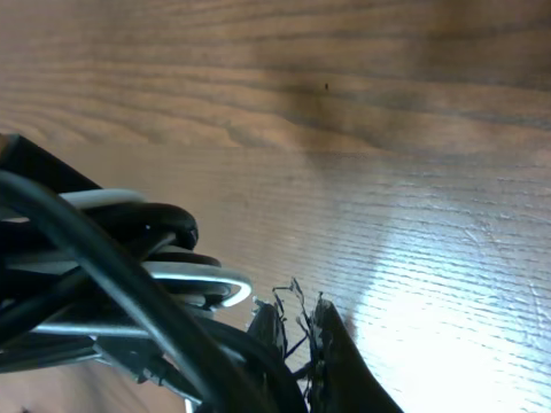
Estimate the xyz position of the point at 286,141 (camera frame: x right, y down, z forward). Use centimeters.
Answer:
(0.7, -3.8, 21.6)

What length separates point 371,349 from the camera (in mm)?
207

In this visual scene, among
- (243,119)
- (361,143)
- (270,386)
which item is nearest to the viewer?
(270,386)

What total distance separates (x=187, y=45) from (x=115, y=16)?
83mm

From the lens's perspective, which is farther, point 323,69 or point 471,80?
point 323,69

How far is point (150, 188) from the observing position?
0.30 metres

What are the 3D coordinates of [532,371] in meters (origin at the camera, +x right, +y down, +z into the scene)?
(0.116, 0.074, 0.162)

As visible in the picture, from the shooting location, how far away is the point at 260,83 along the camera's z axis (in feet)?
0.72

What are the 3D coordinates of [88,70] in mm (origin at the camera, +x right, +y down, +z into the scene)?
(-156, -114, 317)

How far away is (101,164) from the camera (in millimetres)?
330

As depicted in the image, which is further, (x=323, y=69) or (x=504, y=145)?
(x=323, y=69)

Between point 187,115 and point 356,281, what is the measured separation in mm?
158

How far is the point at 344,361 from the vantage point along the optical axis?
0.07 metres

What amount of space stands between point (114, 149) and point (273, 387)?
0.30 m

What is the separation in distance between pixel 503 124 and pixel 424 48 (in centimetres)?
4.9

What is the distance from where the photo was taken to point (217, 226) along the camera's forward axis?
10.26 inches

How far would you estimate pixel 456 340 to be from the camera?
0.18m

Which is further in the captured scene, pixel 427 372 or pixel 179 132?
pixel 179 132

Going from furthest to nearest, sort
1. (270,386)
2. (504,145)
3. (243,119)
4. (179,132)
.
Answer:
(179,132), (243,119), (504,145), (270,386)

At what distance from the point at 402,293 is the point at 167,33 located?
0.23 m

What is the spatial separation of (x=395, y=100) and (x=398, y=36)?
2.9cm

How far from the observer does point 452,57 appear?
16.0 centimetres

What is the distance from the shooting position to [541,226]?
5.94 inches
